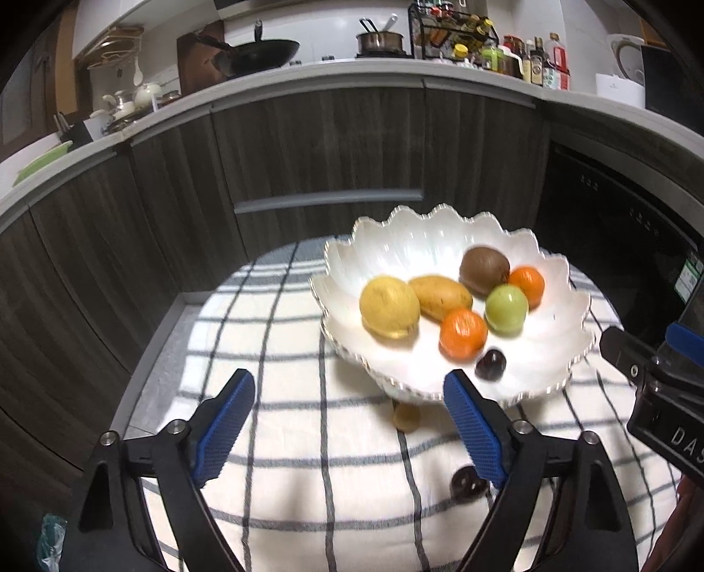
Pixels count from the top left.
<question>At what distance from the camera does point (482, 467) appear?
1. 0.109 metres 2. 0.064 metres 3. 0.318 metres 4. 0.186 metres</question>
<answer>2</answer>
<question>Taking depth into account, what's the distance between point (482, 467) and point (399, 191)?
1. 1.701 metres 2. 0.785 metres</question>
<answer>2</answer>
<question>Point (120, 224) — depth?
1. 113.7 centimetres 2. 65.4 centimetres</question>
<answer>2</answer>
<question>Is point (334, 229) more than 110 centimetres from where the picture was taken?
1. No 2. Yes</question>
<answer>1</answer>
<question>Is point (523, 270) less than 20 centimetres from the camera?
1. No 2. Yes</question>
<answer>1</answer>
